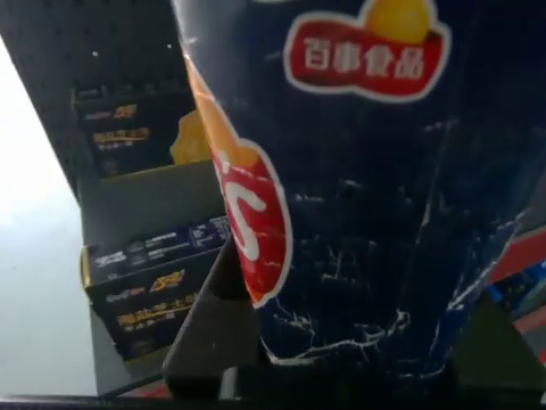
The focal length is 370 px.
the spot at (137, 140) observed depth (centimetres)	44.8
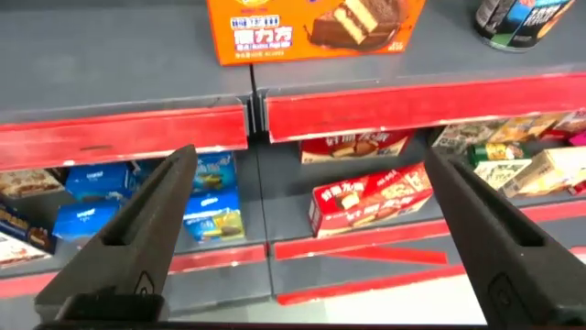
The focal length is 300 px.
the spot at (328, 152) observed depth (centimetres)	68.2
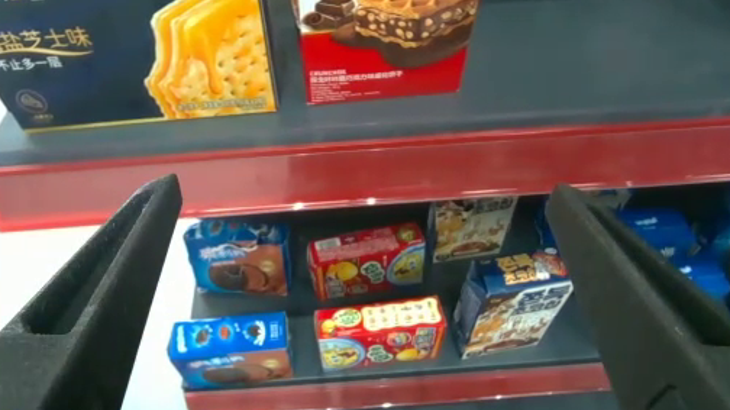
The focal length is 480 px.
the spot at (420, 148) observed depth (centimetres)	28.4
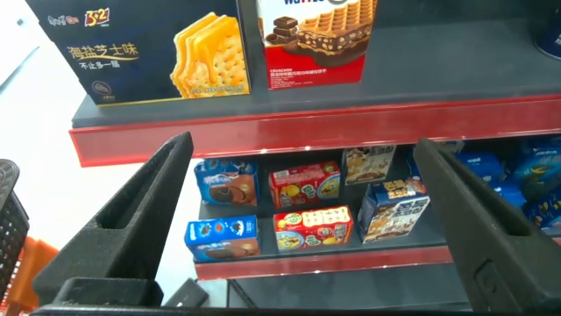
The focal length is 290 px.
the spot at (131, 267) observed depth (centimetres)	7.9
